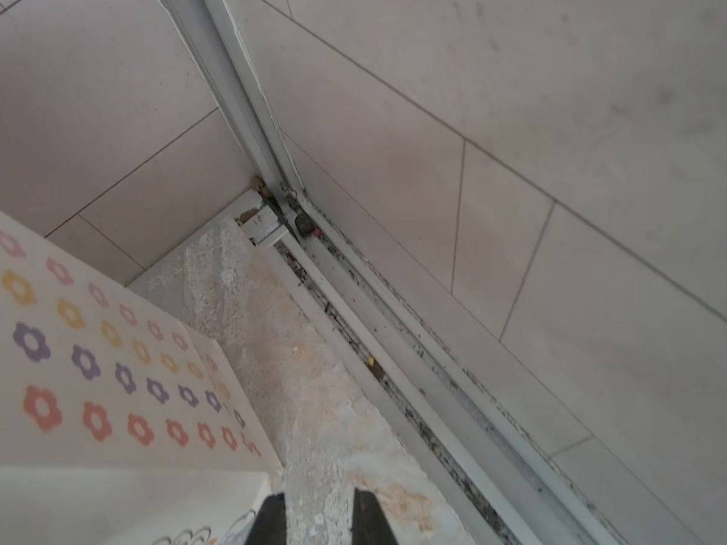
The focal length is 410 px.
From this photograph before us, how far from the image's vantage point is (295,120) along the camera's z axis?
30.2cm

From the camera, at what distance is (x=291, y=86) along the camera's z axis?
260mm

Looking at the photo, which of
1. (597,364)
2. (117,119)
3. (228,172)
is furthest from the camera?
(228,172)

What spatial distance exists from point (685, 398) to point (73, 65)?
349 millimetres

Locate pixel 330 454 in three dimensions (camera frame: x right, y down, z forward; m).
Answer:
(-0.024, 0.115, 0.271)

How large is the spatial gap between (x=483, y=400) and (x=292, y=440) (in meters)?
0.146

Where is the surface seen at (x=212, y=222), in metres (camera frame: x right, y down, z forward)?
(-0.153, -0.046, 0.394)

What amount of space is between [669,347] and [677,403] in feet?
0.088

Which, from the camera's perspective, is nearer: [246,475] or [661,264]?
[661,264]

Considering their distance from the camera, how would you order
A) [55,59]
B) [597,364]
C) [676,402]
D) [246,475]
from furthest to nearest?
[55,59] > [246,475] > [597,364] > [676,402]

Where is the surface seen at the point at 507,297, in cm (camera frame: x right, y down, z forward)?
(6.6, 1.2, 20.2)

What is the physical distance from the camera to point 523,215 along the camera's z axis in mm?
149

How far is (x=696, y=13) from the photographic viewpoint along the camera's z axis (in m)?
0.074

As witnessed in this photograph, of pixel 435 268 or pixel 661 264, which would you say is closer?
pixel 661 264

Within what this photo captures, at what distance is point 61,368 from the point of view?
0.132 meters

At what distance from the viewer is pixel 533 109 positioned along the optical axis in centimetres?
11.6

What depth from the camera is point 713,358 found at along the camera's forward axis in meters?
0.120

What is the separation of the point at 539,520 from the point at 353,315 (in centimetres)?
18.1

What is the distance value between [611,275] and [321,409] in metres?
0.206

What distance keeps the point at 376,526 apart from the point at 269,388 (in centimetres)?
23.5

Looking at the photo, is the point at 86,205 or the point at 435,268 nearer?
the point at 435,268

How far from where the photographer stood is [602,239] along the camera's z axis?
0.126 m

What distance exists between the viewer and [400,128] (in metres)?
0.183
